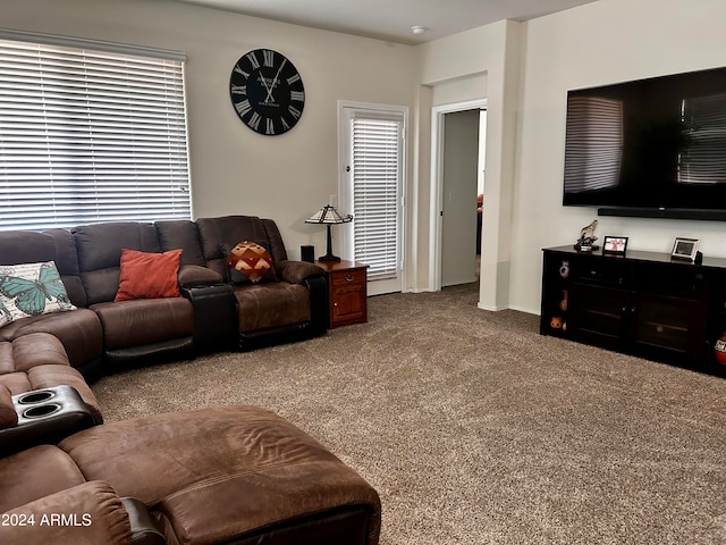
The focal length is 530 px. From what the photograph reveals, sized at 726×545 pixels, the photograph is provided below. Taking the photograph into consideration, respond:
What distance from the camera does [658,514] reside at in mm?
2084

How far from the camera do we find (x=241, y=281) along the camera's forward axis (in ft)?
14.4

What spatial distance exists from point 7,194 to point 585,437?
421 cm

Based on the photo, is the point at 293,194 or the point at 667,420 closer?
the point at 667,420

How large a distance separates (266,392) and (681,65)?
3.84m

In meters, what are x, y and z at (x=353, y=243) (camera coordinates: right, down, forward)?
(-0.11, -0.32, 5.79)

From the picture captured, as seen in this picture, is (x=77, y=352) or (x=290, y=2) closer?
(x=77, y=352)

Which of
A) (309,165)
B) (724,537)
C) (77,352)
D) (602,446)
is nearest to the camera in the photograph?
(724,537)

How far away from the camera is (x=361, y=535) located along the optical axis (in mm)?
1534

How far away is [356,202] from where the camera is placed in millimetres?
5746

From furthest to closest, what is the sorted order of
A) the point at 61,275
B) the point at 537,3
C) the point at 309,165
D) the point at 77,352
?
the point at 309,165 → the point at 537,3 → the point at 61,275 → the point at 77,352

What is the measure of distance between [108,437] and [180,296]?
2.29 metres

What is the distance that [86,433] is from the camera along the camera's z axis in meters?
1.77

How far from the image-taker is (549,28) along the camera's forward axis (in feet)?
15.9

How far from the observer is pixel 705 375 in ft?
11.7

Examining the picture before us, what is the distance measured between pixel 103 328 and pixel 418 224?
3668 mm

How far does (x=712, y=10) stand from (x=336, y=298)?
3.58 meters

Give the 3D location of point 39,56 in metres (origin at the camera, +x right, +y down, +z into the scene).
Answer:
(-2.40, -1.60, 3.93)

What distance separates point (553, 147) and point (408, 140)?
1.68 metres

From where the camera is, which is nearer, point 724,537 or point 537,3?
point 724,537

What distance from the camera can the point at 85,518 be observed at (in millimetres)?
1132

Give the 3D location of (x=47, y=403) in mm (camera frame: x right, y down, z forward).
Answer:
(-1094, 454, 1840)

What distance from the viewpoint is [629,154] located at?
4184 mm
